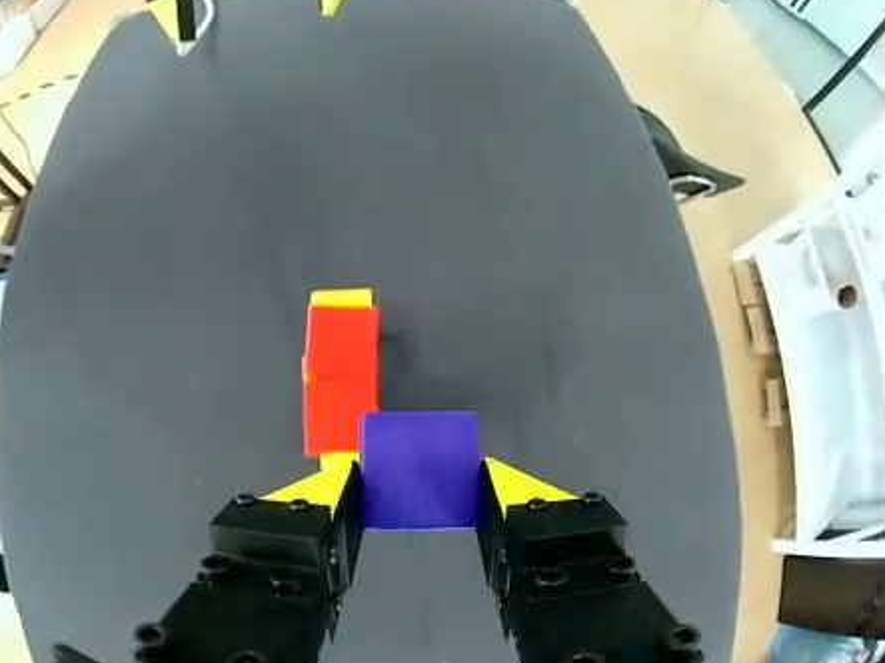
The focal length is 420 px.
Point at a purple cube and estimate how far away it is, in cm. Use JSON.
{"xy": [422, 470], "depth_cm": 11.8}
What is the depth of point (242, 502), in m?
0.088
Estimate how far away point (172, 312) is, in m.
0.273
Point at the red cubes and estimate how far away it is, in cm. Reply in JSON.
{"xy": [340, 376], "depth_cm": 16.0}
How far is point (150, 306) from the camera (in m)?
0.272
